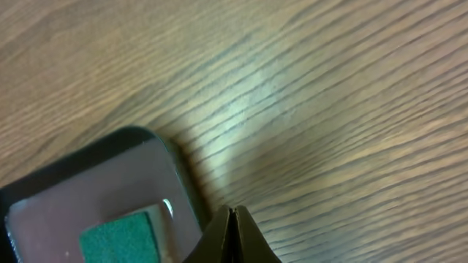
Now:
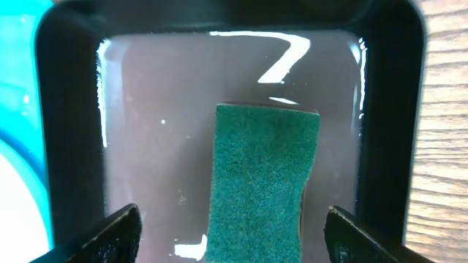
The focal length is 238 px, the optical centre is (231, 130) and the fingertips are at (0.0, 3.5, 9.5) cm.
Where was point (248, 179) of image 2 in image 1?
out of view
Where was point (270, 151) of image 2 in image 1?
[125, 250]
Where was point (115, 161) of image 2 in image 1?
out of view
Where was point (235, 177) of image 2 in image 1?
out of view
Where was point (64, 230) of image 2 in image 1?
out of view
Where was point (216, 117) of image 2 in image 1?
[81, 244]
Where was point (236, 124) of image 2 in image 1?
[95, 243]
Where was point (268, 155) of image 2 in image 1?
[125, 255]
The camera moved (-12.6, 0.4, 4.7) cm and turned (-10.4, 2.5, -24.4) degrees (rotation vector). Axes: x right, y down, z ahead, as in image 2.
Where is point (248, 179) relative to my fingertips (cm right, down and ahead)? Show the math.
Match in image 1: out of view, so can't triangulate
Estimated depth ≈ 13.0 cm
Right of the camera = (x − centre x) × depth ÷ focal length = (248 − 231) × 13.0 ÷ 238 = 0.9 cm
Down from the camera = (y − centre y) × depth ÷ focal length = (179 − 130) × 13.0 ÷ 238 = 2.7 cm
From the fingertips = (right, down, depth) − fingertips = (0.9, 2.7, 13.0) − (0.0, 3.5, 9.5) = (0.9, -0.8, 3.5) cm
Between the fingers? no
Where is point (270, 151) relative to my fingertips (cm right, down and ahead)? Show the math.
Match in image 1: (125, 250)
Lens distortion: small
Corrected for the turn = (125, 250) rotated by (10.4, -2.5, 24.4) degrees = (88, 150)
Shift in x = 88 − 270 = -182 px
Pixels from centre = 88 − 231 = -143 px
Depth = (focal length × move right − pixels from centre × move ahead) ÷ shift = (238 × (-12.6) − (-143) × 4.7) ÷ (-182) = (-2998.8 − (-672.1)) ÷ (-182) = -2326.7 ÷ (-182) = 12.8 cm
Right of the camera = (x − centre x) × depth ÷ focal length = (270 − 231) × 12.8 ÷ 238 = 2.1 cm
Down from the camera = (y − centre y) × depth ÷ focal length = (151 − 130) × 12.8 ÷ 238 = 1.1 cm
From the fingertips = (right, down, depth) − fingertips = (2.1, 1.1, 12.8) − (0.0, 3.5, 9.5) = (2.1, -2.4, 3.3) cm
Between the fingers? no
